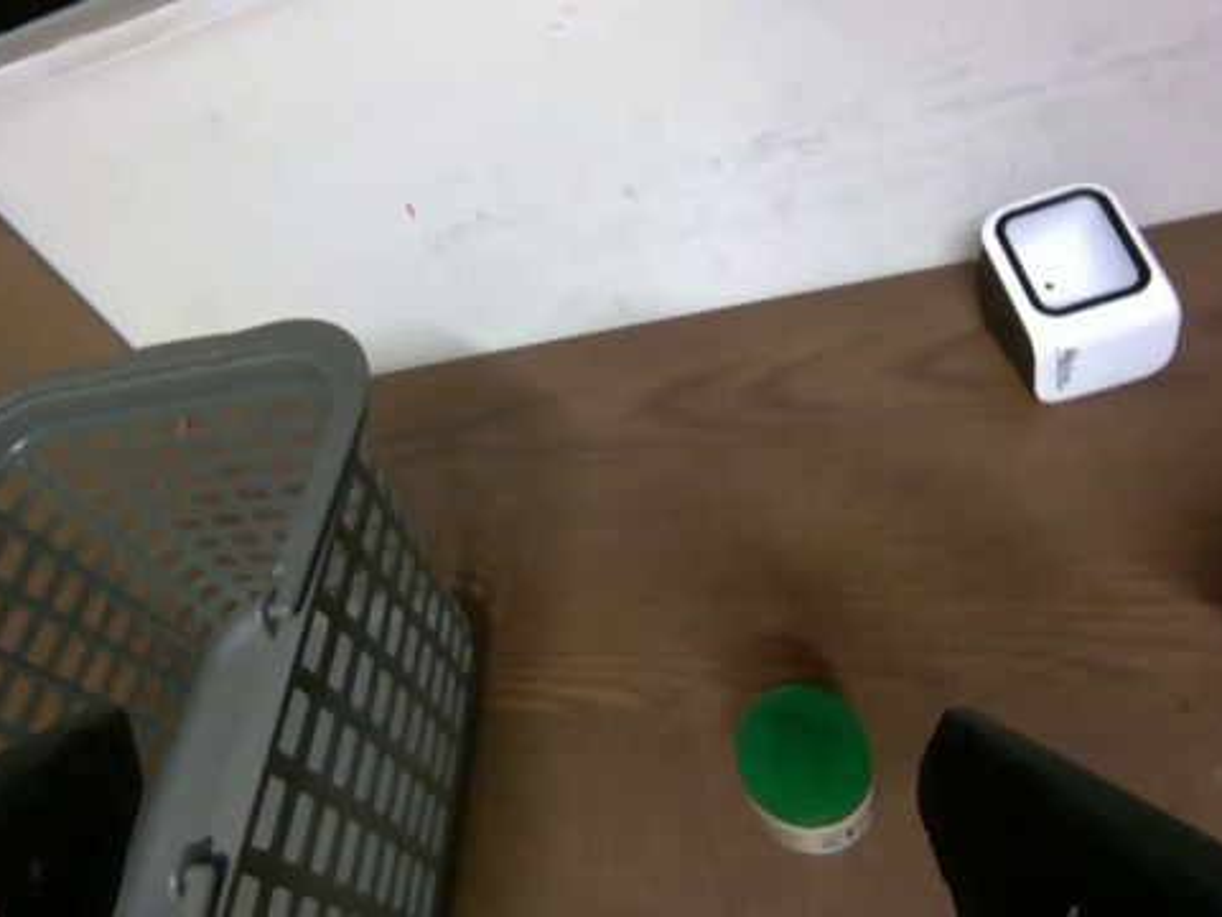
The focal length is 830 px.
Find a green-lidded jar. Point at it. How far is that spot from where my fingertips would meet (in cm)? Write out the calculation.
Where the fingertips would meet: at (516, 753), depth: about 9.5 cm
Green-lidded jar: at (803, 737), depth: about 41.5 cm
Ahead = object depth - fingertip depth = 41.5 - 9.5 = 32.0 cm
Right of the fingertips: about 14.1 cm
Down from the fingertips: about 10.6 cm
Distance = sqrt(ahead^2 + right^2 + down^2) = sqrt(32.0^2 + 14.1^2 + 10.6^2) = 36.5 cm
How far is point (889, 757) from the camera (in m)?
0.471
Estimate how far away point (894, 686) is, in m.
0.492
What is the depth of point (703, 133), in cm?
59.9
